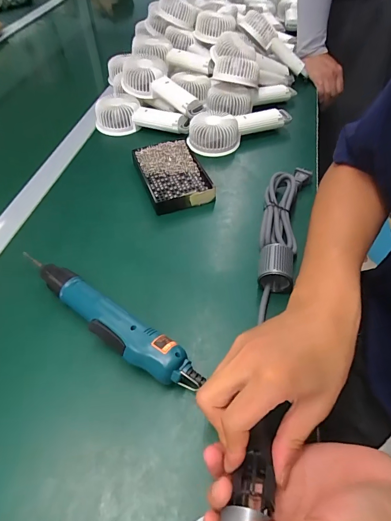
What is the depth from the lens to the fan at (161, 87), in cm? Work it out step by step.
Opposite edges: (122, 74), (202, 104)
Physical span parallel to the image plane ≈ 15.9 cm
Span in pixels = √((202 - 122)² + (104 - 74)²) = 85 px
Focal length ≈ 340 px
Depth = focal length · physical span / span in pixels = 340 · 15.9 / 85 = 63.6 cm
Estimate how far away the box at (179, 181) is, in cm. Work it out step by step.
Opposite edges: (158, 143), (187, 208)
Physical span parallel to the image plane ≈ 10.9 cm
Span in pixels = √((187 - 158)² + (208 - 143)²) = 71 px
Depth = focal length · physical span / span in pixels = 340 · 10.9 / 71 = 52.2 cm
